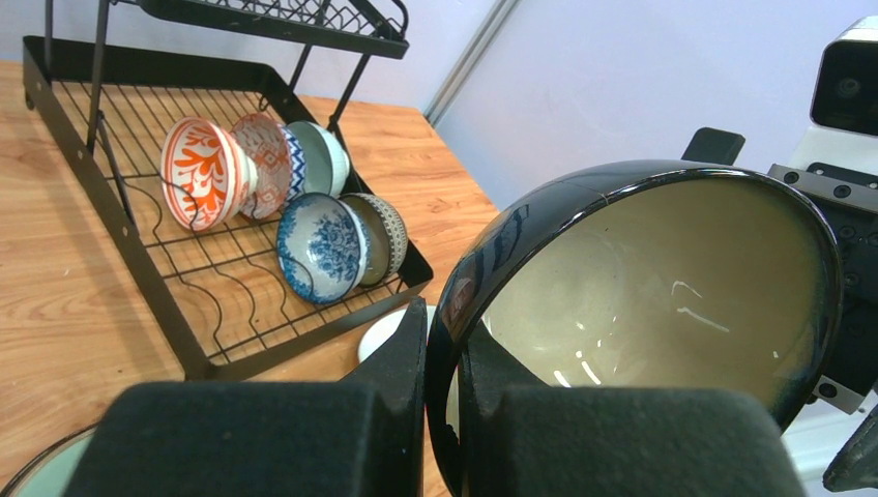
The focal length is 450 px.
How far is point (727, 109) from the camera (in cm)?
67.7
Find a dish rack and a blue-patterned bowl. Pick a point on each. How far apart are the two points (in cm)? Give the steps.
Dish rack: at (239, 325), depth ≈ 44.5 cm
Blue-patterned bowl: at (324, 243), depth ≈ 50.0 cm
Offset in the image plane ≈ 10.9 cm
Depth offset = 50.0 − 44.5 = 5.5 cm
Distance = √(offset in the image plane² + depth offset²) = √(10.9² + 5.5²) = 12.2 cm
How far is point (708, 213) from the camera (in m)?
0.126
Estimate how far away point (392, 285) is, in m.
0.597
